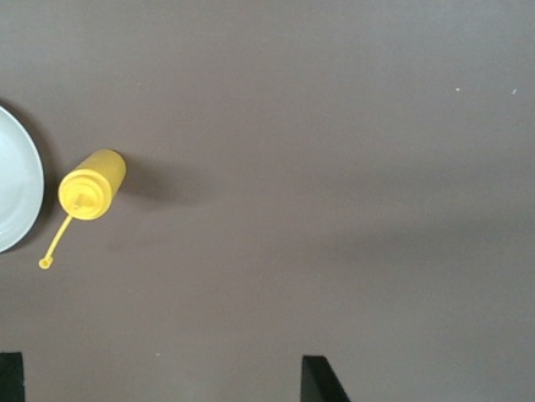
**how much further forward from fingertips to the yellow squeeze bottle near (x=87, y=190)
(Unit: m)**
0.261 metres

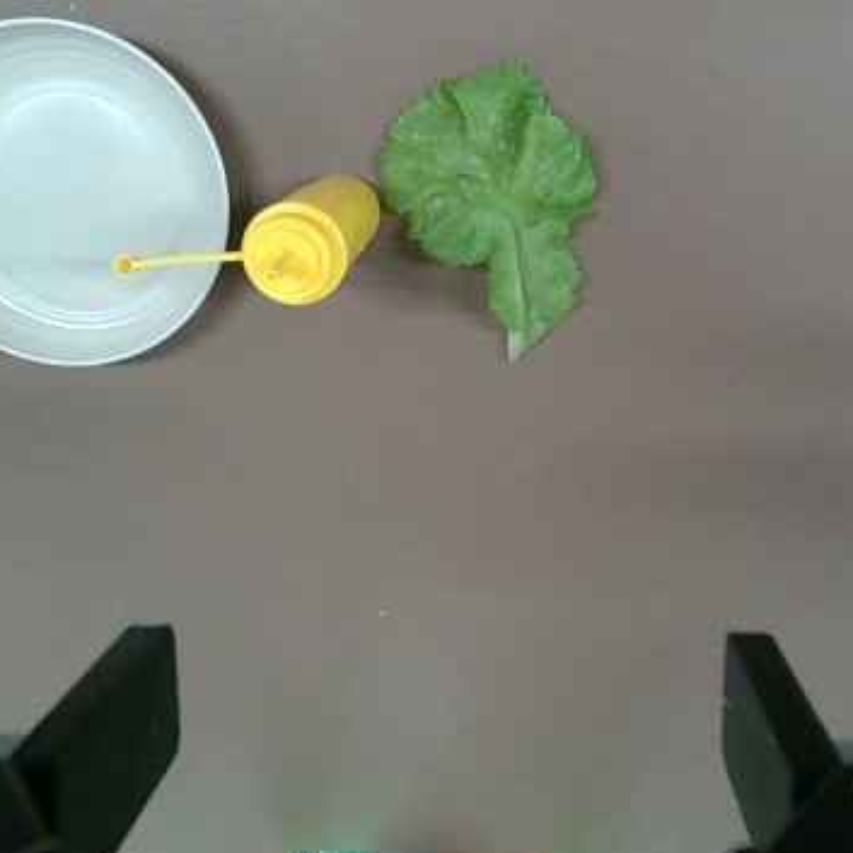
**how much further forward from fingertips to the green lettuce leaf near (x=484, y=170)
(Unit: m)**
0.394 metres

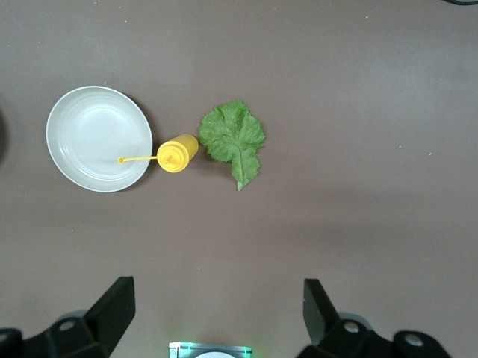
**how much further forward from fingertips to the green lettuce leaf near (x=231, y=134)
(Unit: m)**
0.401 metres

